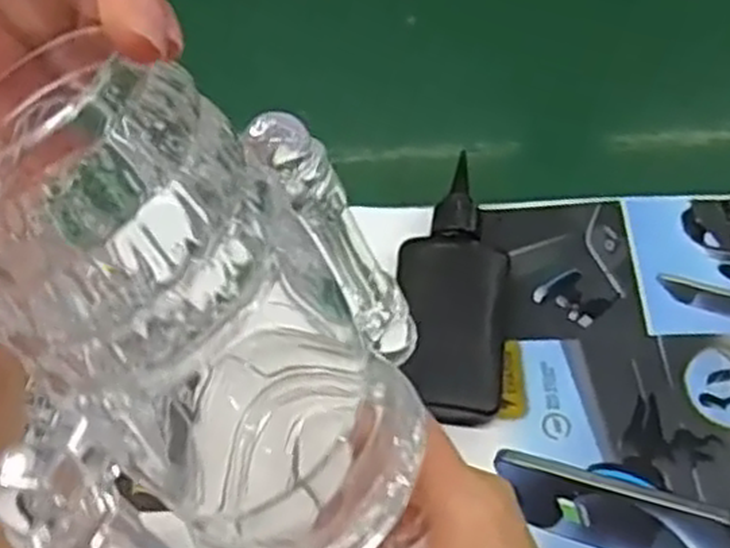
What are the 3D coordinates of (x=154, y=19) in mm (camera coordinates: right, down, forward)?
(-38, -46, 153)

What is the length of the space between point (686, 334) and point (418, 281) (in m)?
0.134

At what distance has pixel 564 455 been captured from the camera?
0.400 meters

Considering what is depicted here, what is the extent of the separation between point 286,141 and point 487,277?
0.228 m

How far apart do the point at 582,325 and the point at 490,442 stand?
78mm

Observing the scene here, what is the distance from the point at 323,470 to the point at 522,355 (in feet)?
0.653

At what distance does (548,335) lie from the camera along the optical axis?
1.401 feet

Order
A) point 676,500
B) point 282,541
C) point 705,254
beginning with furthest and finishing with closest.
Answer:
point 705,254, point 676,500, point 282,541

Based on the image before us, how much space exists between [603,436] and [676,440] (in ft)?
0.109

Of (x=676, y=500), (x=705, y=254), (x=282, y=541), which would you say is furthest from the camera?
(x=705, y=254)

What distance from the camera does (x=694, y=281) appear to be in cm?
44.2

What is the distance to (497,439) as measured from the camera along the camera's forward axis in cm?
40.2

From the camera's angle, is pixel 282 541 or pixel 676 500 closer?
pixel 282 541

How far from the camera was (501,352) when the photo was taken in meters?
0.413

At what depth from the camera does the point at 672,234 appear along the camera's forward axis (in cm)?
45.6

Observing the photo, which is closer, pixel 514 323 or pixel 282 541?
pixel 282 541

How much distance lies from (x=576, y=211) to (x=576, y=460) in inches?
5.42

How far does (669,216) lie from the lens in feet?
1.512

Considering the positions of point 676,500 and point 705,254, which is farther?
point 705,254

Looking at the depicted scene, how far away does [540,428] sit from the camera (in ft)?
1.330

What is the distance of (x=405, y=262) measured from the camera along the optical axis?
429 mm

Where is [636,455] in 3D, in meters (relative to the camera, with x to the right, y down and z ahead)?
(0.126, 0.085, 0.399)

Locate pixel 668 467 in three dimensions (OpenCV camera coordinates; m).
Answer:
(0.139, 0.090, 0.396)
